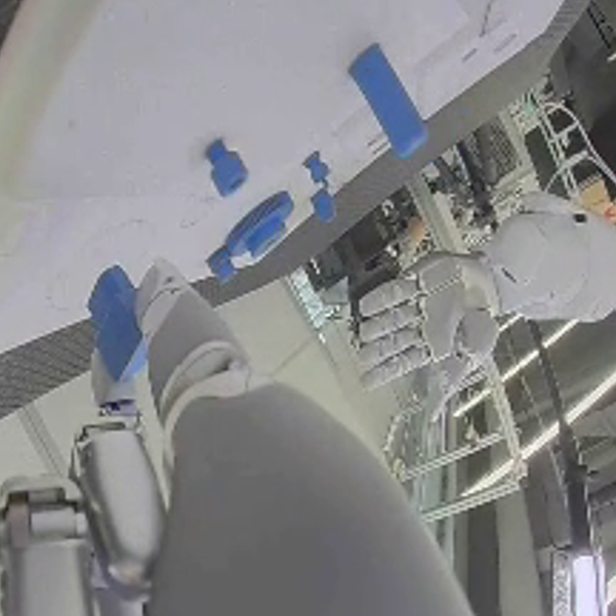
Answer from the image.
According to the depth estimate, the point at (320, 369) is 62.0 inches from the camera.
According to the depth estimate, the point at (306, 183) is 13.3 inches from the camera.
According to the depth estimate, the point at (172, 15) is 3.1 inches from the camera.
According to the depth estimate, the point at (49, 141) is 3.1 inches from the camera.
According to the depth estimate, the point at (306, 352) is 63.2 inches from the camera.
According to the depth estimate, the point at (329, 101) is 7.3 inches from the camera.
